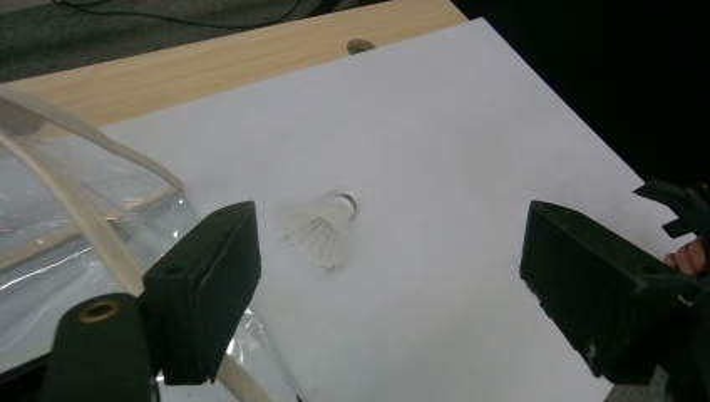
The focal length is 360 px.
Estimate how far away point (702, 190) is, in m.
0.373
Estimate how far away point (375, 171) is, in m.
0.418
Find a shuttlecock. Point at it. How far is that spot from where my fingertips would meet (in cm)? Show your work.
Where the fingertips would meet: at (388, 222), depth: about 11.2 cm
Shuttlecock: at (324, 230), depth: about 36.7 cm
Forward = object depth - fingertip depth = 36.7 - 11.2 = 25.5 cm
Right of the fingertips: about -4.1 cm
Down from the fingertips: about 2.4 cm
Straight-line distance = sqrt(forward^2 + right^2 + down^2) = sqrt(25.5^2 + (-4.1)^2 + 2.4^2) = 25.9 cm
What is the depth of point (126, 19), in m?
1.246
